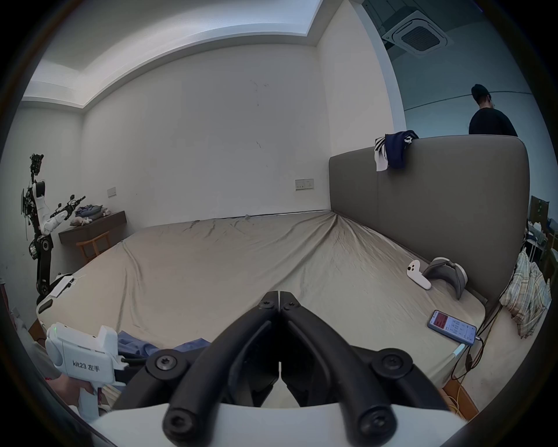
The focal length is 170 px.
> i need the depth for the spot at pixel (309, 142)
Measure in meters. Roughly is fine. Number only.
1.40
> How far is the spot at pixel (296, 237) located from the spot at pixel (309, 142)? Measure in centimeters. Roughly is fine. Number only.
98
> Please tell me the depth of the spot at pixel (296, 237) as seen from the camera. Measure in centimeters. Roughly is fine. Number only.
91
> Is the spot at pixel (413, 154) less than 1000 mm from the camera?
yes
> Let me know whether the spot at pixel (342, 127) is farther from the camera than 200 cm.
no
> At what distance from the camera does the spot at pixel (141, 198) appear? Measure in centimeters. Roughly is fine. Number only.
133
